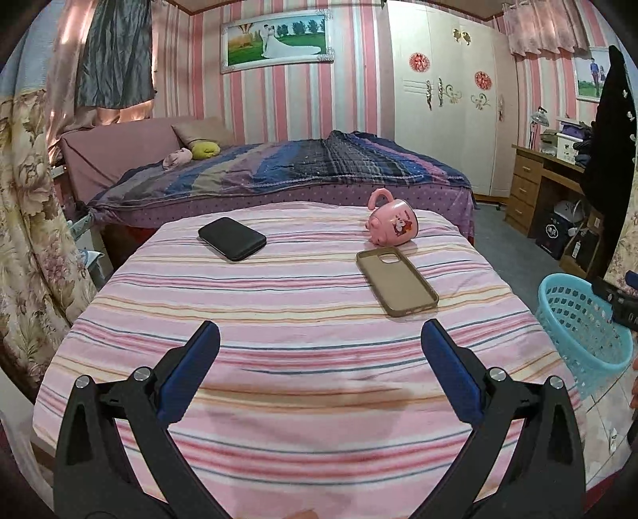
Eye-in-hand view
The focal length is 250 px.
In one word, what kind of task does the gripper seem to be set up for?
Grasping
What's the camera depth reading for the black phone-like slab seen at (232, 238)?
45.1 centimetres.
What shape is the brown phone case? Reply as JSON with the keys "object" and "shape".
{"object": "brown phone case", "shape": "rectangular with rounded corners"}
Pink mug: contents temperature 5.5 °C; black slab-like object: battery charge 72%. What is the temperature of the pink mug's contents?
The contents of the pink mug are at 5.5 °C.
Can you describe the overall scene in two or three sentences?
A two-jawed gripper reaches over a surface covered with a pink striped cloth, where a black slab-like object, a brown phone case and a pink mug are laid out. Behind it is a bedroom with a bed, striped wallpaper, a white wardrobe and a wooden desk. A light blue basket stands on the floor to the right.
